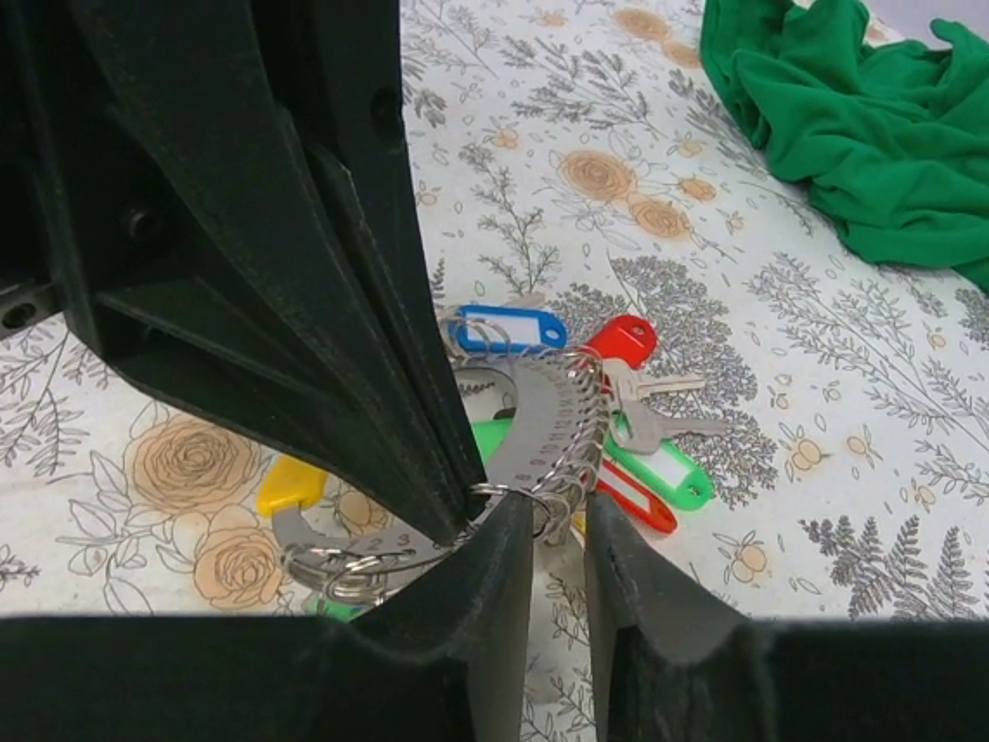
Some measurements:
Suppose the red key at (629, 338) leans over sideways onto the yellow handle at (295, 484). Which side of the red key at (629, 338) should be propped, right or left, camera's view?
left
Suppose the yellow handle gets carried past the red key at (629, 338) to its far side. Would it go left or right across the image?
right
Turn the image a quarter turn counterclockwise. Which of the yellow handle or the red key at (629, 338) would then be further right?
the yellow handle
